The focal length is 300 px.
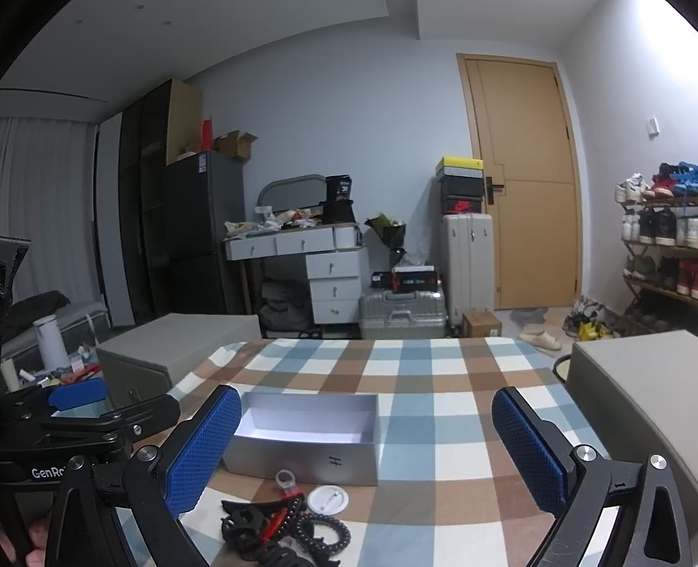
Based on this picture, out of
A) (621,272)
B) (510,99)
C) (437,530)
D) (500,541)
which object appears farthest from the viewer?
(510,99)

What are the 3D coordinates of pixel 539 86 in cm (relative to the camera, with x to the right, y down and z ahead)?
(150.2, -165.6, 169.0)

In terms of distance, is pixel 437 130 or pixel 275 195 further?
pixel 275 195

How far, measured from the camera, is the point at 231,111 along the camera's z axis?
2.298 metres

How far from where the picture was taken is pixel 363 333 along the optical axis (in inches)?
65.11

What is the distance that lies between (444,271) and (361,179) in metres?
0.941

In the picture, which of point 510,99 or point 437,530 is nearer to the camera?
point 437,530

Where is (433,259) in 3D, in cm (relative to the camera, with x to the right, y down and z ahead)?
(62.8, -18.1, 216.5)

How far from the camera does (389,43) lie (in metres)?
1.909

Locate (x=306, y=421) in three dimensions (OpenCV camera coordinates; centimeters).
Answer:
(-5.8, 18.2, 36.7)

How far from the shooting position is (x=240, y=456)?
28.1cm

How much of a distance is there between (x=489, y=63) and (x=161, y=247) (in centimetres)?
313.0

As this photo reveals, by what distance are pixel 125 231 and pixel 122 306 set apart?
2.552 ft

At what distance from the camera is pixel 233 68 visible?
220.6cm

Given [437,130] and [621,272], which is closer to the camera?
[621,272]

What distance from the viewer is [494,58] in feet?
5.671

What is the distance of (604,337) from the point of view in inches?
45.09

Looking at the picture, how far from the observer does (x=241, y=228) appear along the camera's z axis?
2.125 meters

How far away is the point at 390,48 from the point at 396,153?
3.278 ft

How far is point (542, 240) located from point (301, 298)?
6.268 ft

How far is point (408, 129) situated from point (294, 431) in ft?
7.254

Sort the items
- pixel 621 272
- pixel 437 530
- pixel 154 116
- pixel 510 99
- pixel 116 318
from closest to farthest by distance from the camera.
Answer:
1. pixel 437 530
2. pixel 621 272
3. pixel 510 99
4. pixel 154 116
5. pixel 116 318
